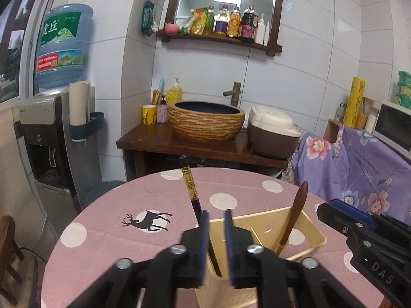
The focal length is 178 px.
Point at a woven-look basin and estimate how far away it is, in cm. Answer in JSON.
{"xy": [206, 120], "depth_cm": 70.8}
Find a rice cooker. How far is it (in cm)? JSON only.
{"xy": [272, 132], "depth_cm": 67.1}
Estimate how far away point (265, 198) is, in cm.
49.0
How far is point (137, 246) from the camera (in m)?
0.293
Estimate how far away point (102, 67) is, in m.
0.593
